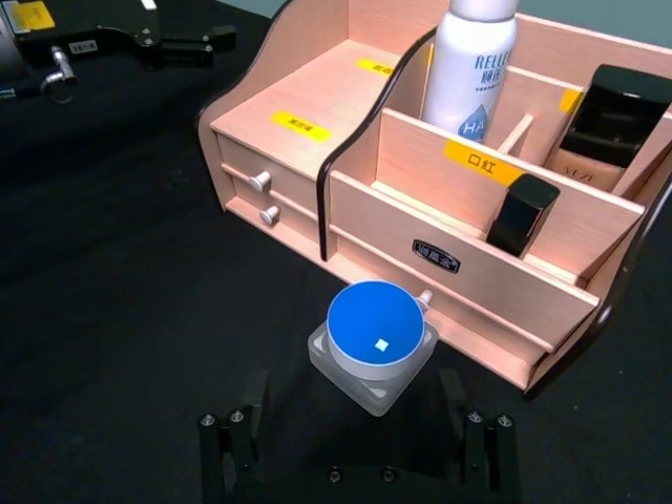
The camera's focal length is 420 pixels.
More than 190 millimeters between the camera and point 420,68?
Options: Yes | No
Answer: Yes
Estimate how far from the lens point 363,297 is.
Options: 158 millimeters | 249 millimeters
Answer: 249 millimeters
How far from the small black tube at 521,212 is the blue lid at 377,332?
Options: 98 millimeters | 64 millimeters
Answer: 98 millimeters
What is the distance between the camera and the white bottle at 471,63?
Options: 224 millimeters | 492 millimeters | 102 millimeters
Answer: 224 millimeters
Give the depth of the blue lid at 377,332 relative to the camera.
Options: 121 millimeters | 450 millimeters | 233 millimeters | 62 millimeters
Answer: 233 millimeters
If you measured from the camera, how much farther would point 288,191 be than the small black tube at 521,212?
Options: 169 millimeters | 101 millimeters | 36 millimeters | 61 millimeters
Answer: 101 millimeters
